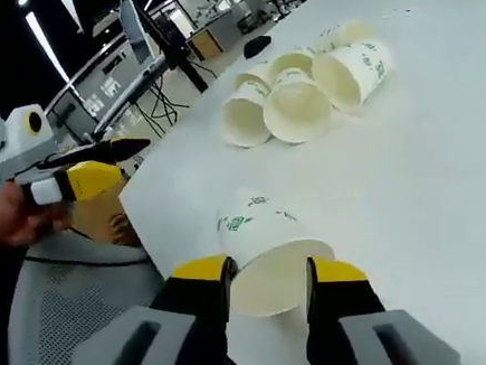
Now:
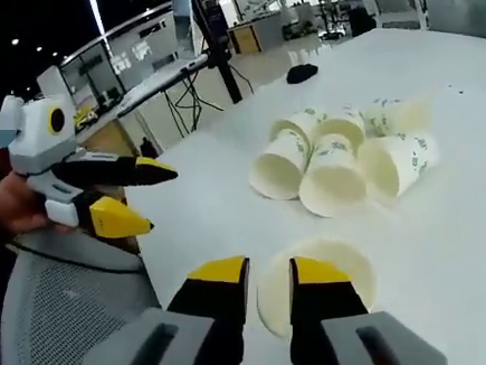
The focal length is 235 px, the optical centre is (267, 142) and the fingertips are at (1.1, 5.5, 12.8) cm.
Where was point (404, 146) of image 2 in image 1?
[351, 51]
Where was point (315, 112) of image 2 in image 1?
[268, 61]
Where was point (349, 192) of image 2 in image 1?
[315, 111]
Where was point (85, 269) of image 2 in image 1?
[91, 267]
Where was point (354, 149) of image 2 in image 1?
[308, 71]
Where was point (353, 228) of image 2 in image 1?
[326, 145]
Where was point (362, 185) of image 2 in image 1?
[325, 100]
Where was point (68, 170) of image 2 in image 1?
[51, 163]
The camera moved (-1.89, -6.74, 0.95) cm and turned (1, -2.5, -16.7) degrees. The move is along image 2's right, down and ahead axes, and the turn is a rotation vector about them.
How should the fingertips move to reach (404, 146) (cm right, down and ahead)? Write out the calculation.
Match in image 1: (351, 51)
Lens distortion: too large to triangulate
Estimated depth ≈ 21.7 cm
Right of the camera ≈ 14.3 cm
Down from the camera ≈ 0.4 cm
Offset = (right, down, depth) - fingertips = (14.3, 0.4, 21.7) - (1.1, 5.5, 12.8) = (13.2, -5.1, 8.9) cm
Between the fingers? no
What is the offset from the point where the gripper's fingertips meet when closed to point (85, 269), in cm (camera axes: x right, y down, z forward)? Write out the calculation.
Match in image 1: (91, 267)
Lens distortion: too large to triangulate
Estimated depth ≈ 18.6 cm
Right of the camera ≈ -21.7 cm
Down from the camera ≈ 15.1 cm
Offset = (right, down, depth) - fingertips = (-21.7, 15.1, 18.6) - (1.1, 5.5, 12.8) = (-22.8, 9.6, 5.8) cm
Between the fingers? no
